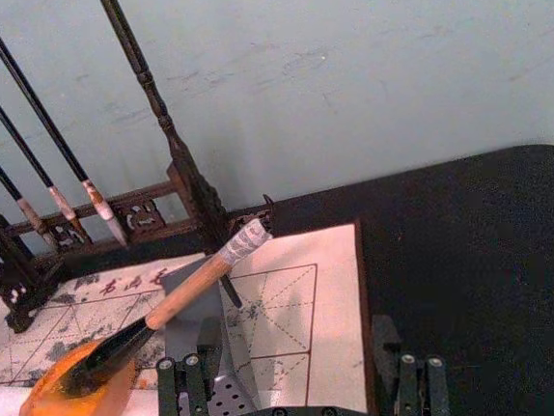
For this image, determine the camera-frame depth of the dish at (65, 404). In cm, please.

It's about 29.3 centimeters away.

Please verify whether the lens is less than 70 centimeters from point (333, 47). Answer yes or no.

yes

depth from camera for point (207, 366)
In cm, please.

Roughly 14.1 centimeters.

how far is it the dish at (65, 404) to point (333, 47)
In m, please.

My estimate is 0.404 meters.

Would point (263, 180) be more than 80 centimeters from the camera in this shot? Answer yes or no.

no

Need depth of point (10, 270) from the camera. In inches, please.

Looks like 17.1 inches.

